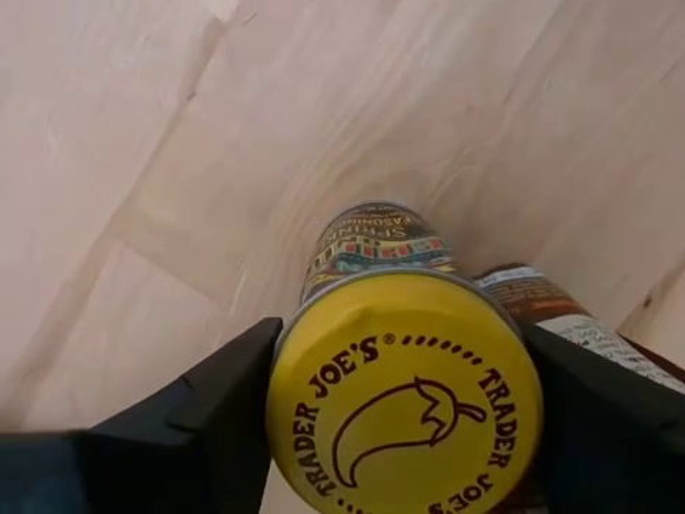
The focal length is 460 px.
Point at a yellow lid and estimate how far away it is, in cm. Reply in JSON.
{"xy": [403, 411], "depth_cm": 7.6}
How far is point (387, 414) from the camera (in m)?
0.076
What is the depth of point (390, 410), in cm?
7.5
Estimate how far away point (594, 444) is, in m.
0.066
